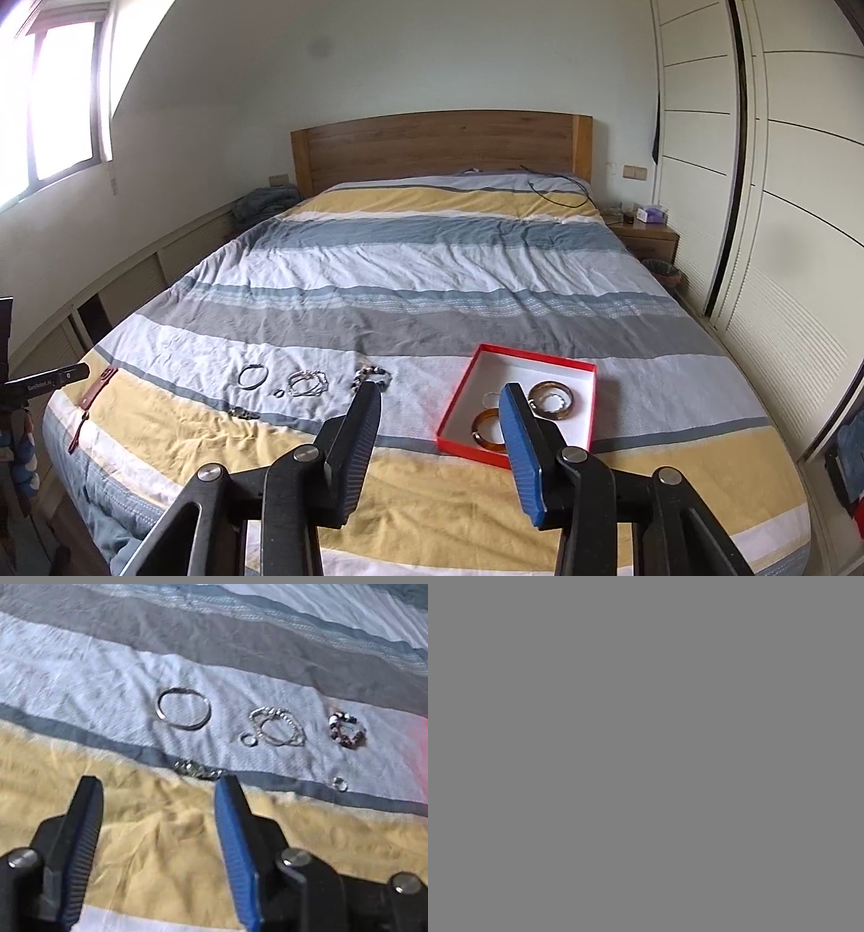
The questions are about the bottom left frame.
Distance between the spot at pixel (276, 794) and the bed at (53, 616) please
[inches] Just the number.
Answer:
16.9
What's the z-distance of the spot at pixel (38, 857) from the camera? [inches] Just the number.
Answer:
3.0
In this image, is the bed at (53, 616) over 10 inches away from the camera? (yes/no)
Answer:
Yes
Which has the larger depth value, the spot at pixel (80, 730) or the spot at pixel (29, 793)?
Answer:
spot at pixel (80, 730)
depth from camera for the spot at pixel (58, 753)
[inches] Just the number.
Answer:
15.4
